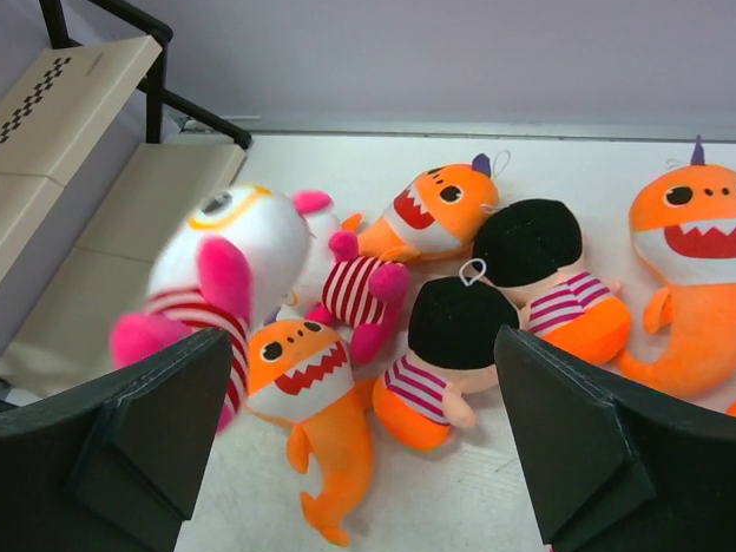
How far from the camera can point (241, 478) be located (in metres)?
0.512

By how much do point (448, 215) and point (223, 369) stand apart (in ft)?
1.224

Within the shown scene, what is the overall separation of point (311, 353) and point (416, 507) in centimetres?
17.9

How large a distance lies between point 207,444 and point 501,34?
1.815 ft

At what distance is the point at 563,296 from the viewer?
1.387ft

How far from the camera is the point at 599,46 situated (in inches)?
19.92

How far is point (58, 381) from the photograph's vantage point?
0.636 m

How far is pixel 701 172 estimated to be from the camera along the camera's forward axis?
0.414 metres

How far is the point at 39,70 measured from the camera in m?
0.659

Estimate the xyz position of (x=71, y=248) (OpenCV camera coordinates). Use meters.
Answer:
(-0.499, -0.047, 0.769)

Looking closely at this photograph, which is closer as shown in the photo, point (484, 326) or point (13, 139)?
point (484, 326)

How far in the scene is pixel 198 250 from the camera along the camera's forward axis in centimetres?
24.8

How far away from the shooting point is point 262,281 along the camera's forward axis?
0.256 meters

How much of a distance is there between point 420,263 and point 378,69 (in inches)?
11.20

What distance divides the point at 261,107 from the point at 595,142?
1.755 feet

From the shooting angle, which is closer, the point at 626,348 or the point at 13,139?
the point at 626,348

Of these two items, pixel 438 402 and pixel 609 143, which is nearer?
pixel 438 402

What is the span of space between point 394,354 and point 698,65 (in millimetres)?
450

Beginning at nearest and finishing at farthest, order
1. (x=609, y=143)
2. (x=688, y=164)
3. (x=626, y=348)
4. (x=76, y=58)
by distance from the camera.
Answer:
(x=626, y=348) < (x=688, y=164) < (x=609, y=143) < (x=76, y=58)

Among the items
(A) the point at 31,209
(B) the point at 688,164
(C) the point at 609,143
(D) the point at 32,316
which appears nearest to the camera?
(A) the point at 31,209

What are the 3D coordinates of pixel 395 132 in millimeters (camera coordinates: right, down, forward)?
(41, -215, 695)

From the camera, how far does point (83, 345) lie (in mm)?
654

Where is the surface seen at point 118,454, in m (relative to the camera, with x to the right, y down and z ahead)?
(-0.046, 0.033, 0.084)
